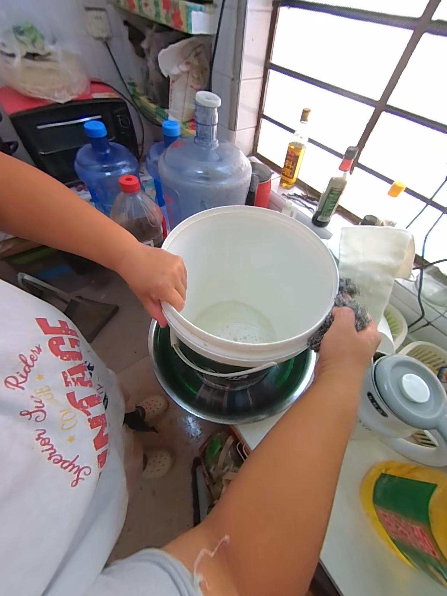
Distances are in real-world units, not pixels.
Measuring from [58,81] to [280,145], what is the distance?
97.3 centimetres

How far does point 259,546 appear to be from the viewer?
0.576ft

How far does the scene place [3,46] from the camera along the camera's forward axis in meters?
0.806

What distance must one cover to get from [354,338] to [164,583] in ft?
0.903

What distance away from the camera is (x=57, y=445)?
0.190 metres

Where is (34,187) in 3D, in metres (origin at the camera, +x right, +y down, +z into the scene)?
(-0.245, -0.143, 0.278)

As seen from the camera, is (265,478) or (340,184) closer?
(265,478)

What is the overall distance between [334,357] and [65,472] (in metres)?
0.294

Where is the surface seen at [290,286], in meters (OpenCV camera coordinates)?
(0.193, -0.033, 0.617)

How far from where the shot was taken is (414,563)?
1.268ft

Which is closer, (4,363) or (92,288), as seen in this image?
(4,363)

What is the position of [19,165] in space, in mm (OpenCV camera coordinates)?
(-262, -171, 276)

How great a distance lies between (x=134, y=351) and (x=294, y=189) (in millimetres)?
1315

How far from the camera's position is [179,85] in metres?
0.928

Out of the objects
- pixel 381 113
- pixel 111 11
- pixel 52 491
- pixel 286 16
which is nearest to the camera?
pixel 52 491

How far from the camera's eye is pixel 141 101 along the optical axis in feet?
4.127

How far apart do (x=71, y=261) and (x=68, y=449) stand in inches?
57.61

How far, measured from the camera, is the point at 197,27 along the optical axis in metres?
0.762

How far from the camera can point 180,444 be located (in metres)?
1.138

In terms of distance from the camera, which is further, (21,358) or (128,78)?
(128,78)

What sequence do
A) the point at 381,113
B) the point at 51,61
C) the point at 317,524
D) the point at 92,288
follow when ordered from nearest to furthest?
the point at 317,524 → the point at 381,113 → the point at 51,61 → the point at 92,288

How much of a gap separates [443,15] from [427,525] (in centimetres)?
98.8

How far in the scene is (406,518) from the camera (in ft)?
1.209
